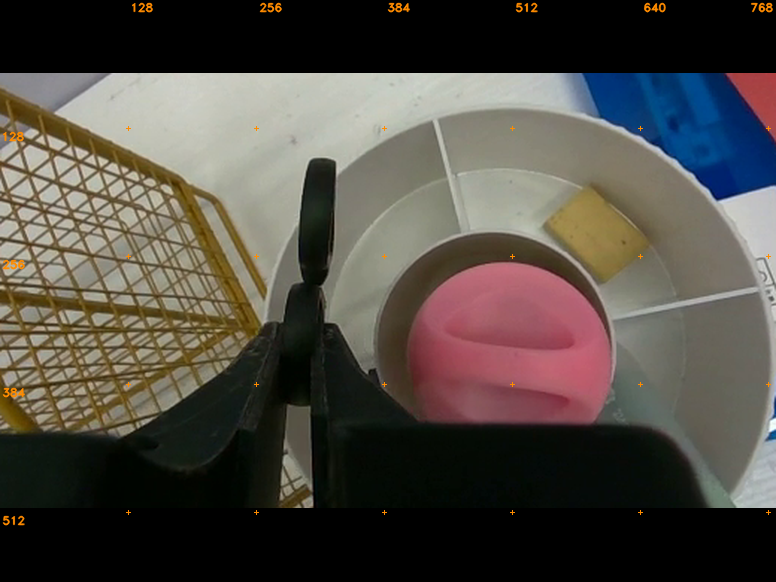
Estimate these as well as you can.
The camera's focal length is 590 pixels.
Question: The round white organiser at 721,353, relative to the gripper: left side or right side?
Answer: Right

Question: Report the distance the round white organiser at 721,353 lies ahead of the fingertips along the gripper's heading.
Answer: 0.2 inches

